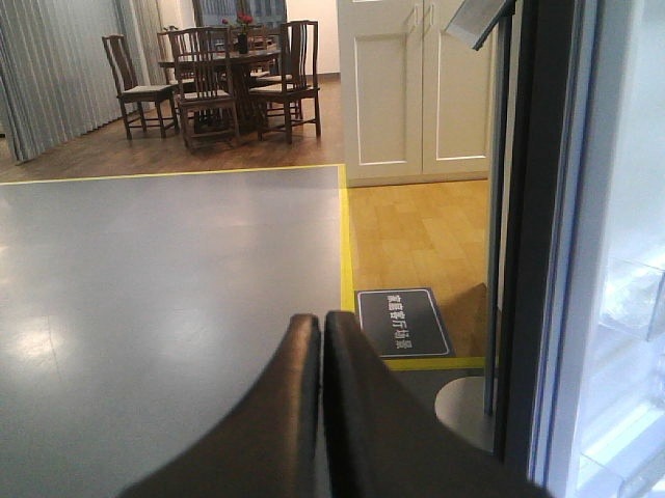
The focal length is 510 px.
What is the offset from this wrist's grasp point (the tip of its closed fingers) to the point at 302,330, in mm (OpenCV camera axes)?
(-4, -9, -16)

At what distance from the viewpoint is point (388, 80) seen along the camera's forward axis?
3.296m

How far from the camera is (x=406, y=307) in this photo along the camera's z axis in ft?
6.135

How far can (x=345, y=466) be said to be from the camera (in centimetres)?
8.6

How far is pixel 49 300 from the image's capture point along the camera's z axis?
226.8 cm

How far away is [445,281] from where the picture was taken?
2.035 meters

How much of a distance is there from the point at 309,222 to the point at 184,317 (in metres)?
1.047

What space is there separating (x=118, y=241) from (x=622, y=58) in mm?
2767

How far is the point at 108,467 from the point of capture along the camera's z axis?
1.285m

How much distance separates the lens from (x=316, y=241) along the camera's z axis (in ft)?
8.211

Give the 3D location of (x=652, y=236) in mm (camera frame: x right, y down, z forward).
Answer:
(431, 10, 672)

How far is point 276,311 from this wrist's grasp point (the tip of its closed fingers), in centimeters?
181.8

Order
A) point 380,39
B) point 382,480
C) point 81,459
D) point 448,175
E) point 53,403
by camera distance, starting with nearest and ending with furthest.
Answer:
point 382,480
point 81,459
point 53,403
point 380,39
point 448,175

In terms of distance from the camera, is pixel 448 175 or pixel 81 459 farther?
pixel 448 175

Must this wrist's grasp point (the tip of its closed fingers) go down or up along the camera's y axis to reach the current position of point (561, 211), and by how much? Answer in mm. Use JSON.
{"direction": "up", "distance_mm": 48}

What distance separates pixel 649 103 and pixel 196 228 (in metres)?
2.598

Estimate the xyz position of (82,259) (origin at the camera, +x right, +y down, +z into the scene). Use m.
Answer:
(-1.214, 0.164, 2.656)

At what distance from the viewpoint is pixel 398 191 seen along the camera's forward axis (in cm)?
330.1

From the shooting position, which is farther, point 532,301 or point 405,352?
point 405,352

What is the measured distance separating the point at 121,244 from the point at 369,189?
1560mm

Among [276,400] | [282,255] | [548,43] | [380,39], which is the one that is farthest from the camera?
[380,39]

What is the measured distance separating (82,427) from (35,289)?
3.841ft

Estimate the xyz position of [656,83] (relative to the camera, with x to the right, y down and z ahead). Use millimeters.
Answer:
(370, -159, 568)

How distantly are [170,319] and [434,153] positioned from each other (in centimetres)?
217.0

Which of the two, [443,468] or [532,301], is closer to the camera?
[443,468]

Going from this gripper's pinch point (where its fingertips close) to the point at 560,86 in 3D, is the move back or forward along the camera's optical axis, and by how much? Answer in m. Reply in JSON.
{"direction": "forward", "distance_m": 0.384}

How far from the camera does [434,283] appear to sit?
80.00 inches
